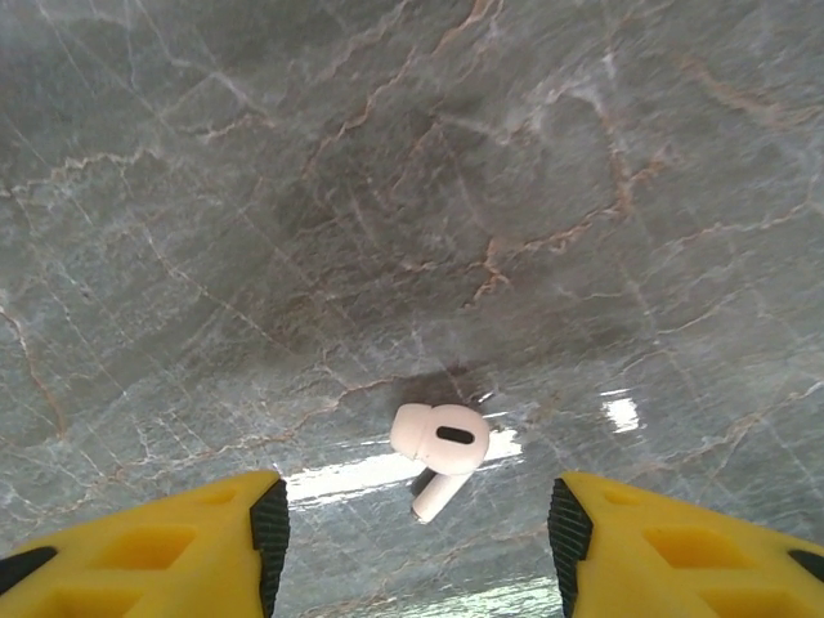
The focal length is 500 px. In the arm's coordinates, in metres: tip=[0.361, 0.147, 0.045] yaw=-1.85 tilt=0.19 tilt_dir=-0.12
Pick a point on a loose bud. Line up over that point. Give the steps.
Loose bud: pixel (440, 444)
Going straight down, the gripper lands at: (421, 449)
Gap right in the picture ≈ 0.005 m
Gap up in the picture ≈ 0.001 m
Picture right, in the arm's axes = (cos(yaw), sin(yaw)) = (cos(-1.85), sin(-1.85)) = (-0.276, -0.961)
Picture up, in the arm's axes = (-sin(yaw), cos(yaw)) = (0.961, -0.276)
Move = gap right · picture right + gap up · picture up = 0.005 · (-0.276, -0.961) + 0.001 · (0.961, -0.276) = (0.000, -0.005) m
Goal = tip + move = (0.361, 0.147) + (0.000, -0.005) = (0.361, 0.142) m
Distance to move = √(0.000² + (-0.005)²) = 0.005 m
Lined up to begin with (within 0.02 m)? 0.005 < 0.02, so yes
